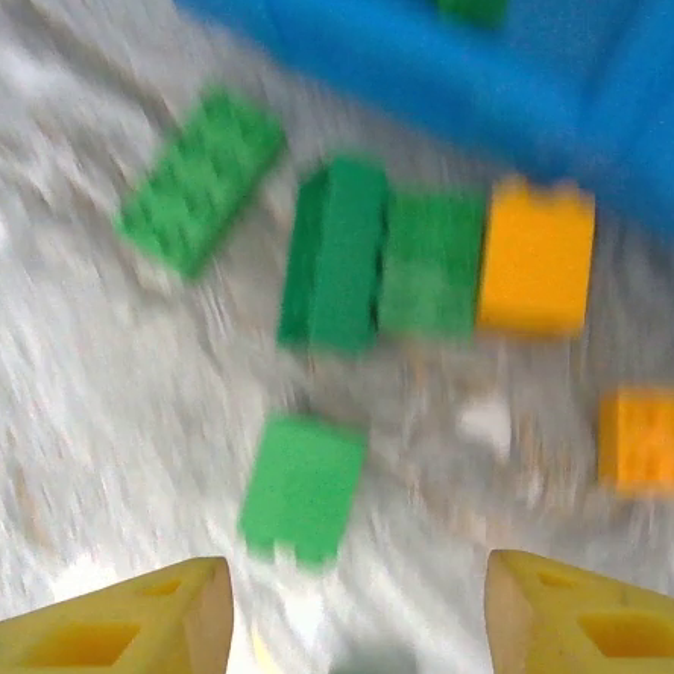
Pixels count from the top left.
For a grab at the centre of this view, which way should the robot correct to get the green lego @ 216,160, left or right?
Answer:
left
Looking at a see-through print of this image from behind, is the orange-yellow brick @ 542,229 to the right or left of the green lego @ 216,160?
Answer:
left
Is the orange-yellow brick @ 542,229 closer to the image's right edge than to its left edge?
Answer:
yes
